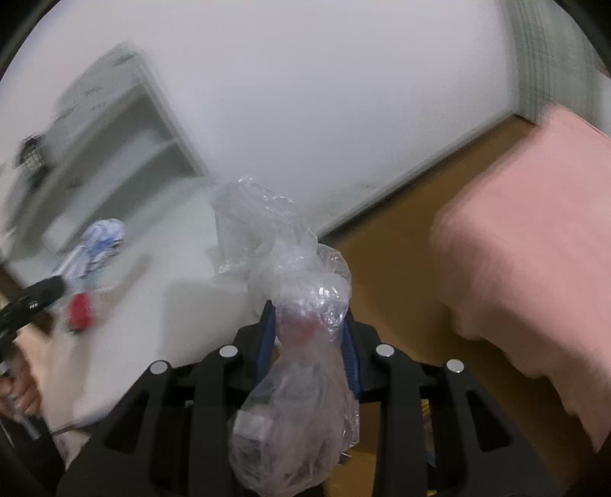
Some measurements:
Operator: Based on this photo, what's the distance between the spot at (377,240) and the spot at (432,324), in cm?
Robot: 47 centimetres
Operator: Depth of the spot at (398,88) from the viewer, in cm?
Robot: 76 centimetres
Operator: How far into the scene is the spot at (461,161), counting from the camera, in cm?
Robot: 121 centimetres
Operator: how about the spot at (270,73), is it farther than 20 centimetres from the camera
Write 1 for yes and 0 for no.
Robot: 1
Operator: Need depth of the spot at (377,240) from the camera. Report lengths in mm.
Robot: 1047 millimetres
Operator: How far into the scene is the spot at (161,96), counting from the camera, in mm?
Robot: 363 millimetres
